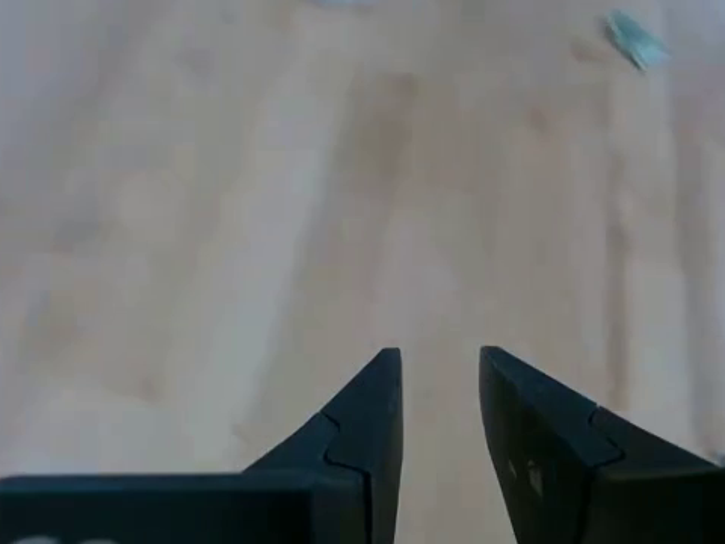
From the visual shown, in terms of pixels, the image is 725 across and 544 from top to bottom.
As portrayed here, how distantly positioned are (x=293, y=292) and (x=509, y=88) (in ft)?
0.71

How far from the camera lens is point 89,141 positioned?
0.991 feet

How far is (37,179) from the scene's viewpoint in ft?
0.95

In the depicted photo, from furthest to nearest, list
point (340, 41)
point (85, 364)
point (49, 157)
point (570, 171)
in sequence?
point (340, 41) → point (570, 171) → point (49, 157) → point (85, 364)

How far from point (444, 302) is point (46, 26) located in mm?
318

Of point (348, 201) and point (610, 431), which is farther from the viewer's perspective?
point (348, 201)

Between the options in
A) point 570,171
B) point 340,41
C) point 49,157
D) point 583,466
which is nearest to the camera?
point 583,466

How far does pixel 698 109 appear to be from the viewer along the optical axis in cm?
35.3

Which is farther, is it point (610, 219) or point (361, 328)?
point (610, 219)

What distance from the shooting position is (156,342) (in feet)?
0.84

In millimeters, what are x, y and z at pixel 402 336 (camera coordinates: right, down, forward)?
(22, 35, 266)

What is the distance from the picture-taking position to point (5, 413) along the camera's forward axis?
23.7cm

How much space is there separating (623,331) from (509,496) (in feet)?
0.75

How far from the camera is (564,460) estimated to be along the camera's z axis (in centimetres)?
6.3

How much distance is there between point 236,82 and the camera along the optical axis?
329 millimetres

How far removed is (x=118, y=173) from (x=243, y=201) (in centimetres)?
7.5

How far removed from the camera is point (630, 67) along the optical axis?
365 mm

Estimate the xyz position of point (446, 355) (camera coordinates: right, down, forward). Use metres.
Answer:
(0.046, 0.046, 0.263)

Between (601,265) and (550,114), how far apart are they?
0.12 metres

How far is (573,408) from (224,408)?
0.20 m

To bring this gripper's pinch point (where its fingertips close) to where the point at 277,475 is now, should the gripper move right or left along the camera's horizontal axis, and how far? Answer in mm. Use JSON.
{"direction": "left", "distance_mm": 23}

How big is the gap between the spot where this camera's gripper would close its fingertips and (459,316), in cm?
16.9

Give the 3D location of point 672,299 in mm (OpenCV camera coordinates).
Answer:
(190, 17, 286)

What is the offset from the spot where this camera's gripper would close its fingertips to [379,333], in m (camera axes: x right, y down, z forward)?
(-0.007, 0.013, 0.157)

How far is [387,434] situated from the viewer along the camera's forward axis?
0.231 feet

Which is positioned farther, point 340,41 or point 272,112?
point 340,41

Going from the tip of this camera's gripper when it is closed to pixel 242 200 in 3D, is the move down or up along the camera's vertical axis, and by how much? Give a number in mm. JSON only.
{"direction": "up", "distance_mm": 62}
